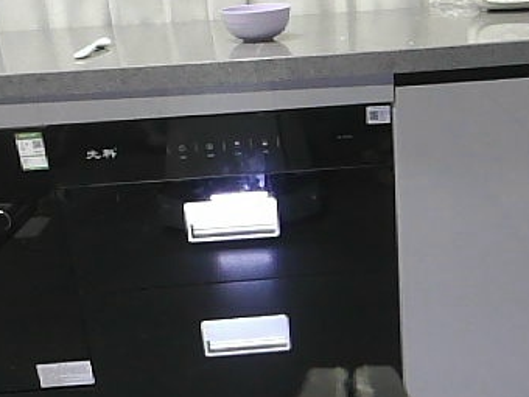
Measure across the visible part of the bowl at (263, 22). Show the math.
Real size ≈ 11.1 cm
Edges: (224, 22), (287, 22)
Size in pixels = 287 − 224 = 63 px
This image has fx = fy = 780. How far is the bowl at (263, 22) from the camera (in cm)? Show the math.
Depth = focal length × real size / size in pixels = 780 × 11.1 / 63 = 137.4 cm
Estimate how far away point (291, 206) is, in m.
1.385
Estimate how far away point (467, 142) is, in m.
1.349
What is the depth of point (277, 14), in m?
1.407
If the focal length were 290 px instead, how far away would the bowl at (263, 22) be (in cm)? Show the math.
Depth = focal length × real size / size in pixels = 290 × 11.1 / 63 = 51.1 cm
